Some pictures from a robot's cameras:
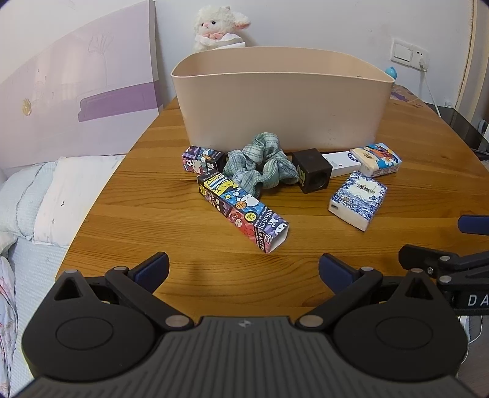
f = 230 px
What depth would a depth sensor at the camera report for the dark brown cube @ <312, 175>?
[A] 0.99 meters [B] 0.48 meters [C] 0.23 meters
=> C
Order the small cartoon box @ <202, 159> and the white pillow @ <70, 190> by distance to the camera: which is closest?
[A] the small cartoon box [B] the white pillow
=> A
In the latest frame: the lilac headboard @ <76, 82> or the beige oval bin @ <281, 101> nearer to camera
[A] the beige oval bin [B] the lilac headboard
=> A
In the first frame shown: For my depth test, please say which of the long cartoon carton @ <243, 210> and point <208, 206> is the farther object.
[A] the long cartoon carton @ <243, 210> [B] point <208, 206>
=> B
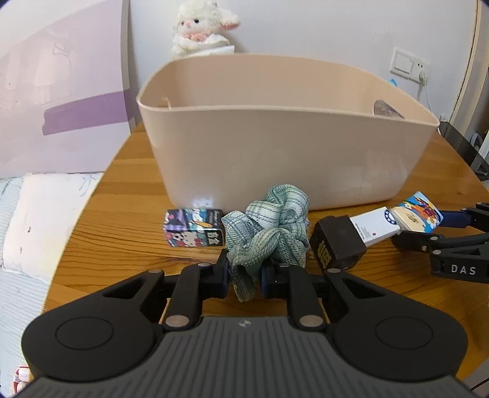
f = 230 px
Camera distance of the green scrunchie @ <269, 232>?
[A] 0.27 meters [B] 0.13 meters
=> B
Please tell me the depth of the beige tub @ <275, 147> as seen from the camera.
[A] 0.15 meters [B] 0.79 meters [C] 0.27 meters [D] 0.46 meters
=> A
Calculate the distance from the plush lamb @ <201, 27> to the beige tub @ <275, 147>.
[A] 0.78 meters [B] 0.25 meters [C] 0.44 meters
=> C
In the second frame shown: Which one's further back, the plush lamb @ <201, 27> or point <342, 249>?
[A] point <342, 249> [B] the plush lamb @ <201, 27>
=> B
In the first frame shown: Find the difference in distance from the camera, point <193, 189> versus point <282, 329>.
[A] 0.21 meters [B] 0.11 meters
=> A
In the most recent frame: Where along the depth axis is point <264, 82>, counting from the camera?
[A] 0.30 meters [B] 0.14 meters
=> A
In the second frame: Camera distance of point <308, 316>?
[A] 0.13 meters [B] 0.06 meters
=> B
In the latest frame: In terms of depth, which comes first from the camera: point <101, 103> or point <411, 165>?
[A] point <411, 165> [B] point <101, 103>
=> A
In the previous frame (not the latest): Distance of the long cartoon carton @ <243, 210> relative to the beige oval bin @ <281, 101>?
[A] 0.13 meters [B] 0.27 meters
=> A
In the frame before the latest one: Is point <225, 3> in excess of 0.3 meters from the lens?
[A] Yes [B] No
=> A
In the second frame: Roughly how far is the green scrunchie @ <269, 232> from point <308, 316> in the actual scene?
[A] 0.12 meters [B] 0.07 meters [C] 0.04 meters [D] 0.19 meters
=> B
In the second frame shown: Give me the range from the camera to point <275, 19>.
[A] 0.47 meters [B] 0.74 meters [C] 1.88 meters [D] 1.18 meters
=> A
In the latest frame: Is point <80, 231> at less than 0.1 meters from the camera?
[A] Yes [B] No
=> B
